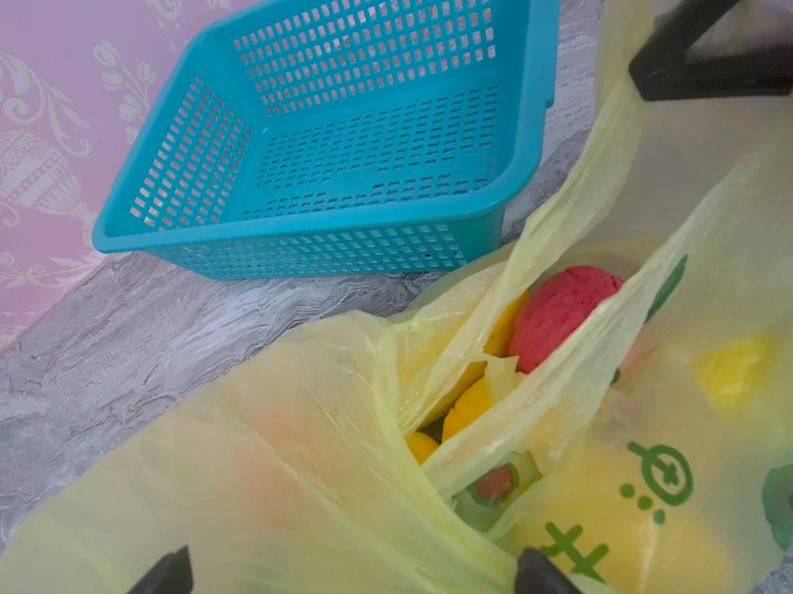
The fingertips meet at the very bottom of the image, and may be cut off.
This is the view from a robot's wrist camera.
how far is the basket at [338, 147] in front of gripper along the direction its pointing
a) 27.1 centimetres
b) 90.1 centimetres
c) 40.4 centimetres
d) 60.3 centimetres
c
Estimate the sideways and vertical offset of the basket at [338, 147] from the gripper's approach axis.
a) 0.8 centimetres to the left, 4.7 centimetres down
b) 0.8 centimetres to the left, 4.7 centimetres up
b
